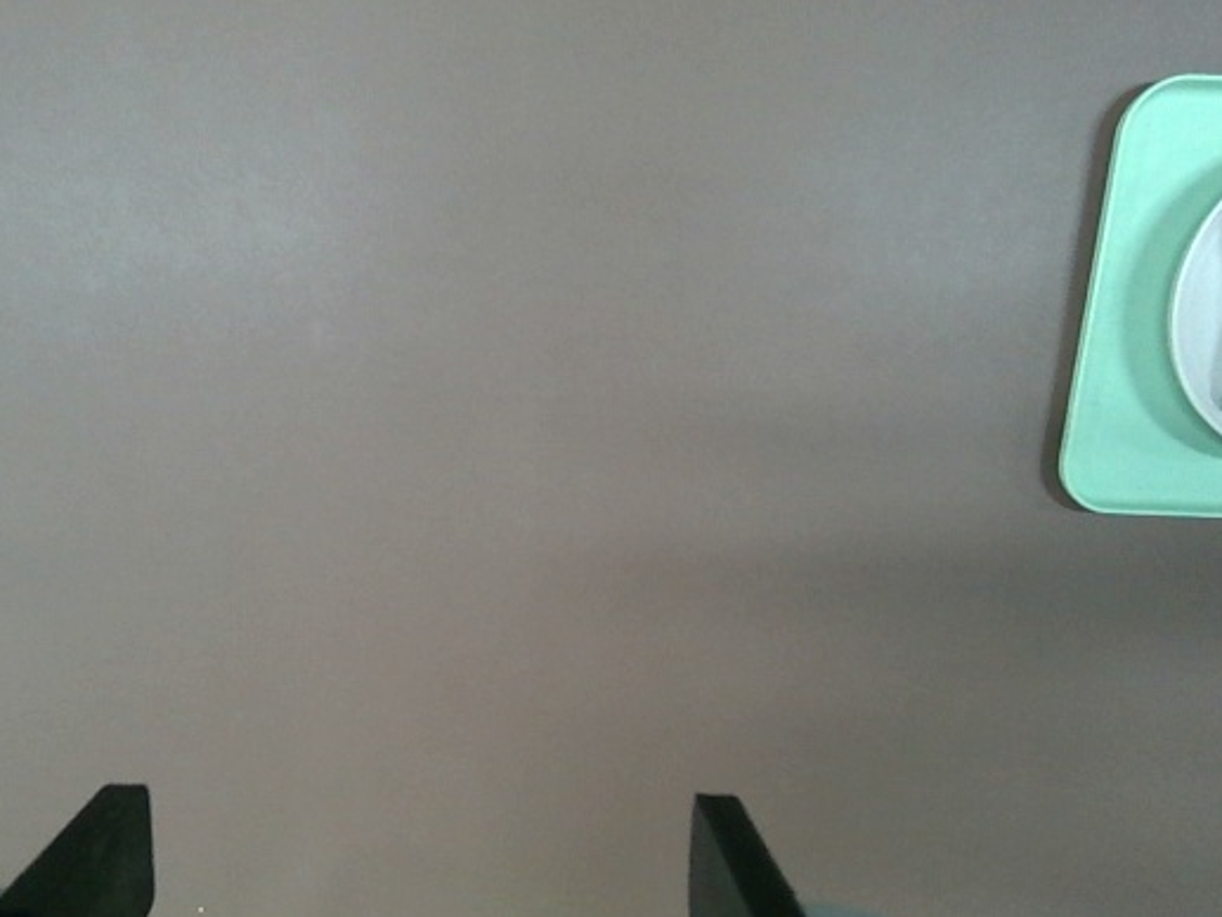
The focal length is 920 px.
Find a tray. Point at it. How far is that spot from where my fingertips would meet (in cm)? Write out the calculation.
Where the fingertips would meet: pixel (422, 845), depth ≈ 16.4 cm
Tray: pixel (1138, 447), depth ≈ 58.7 cm
Ahead = object depth − fingertip depth = 58.7 − 16.4 = 42.3 cm
Right of the fingertips ≈ 43.6 cm
Down from the fingertips ≈ -9.6 cm
Straight-line distance = √(ahead² + right² + down²) = √(42.3² + 43.6² + (-9.6)²) = 61.5 cm
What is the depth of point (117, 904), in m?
0.136
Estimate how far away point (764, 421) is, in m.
0.592
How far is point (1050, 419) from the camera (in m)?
0.589
